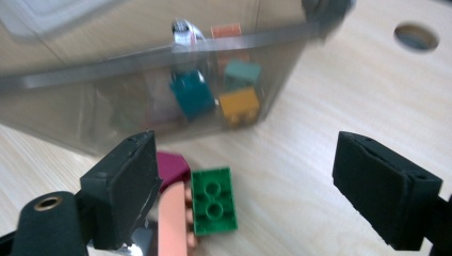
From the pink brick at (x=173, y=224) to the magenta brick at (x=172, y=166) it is 4.2 cm.
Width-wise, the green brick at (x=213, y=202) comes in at 3.3 cm.
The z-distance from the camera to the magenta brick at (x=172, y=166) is 18.2 cm.
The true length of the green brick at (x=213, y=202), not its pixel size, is 4.7 cm.
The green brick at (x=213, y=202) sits 17.8 cm from the camera.
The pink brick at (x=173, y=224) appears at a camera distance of 16.3 cm.
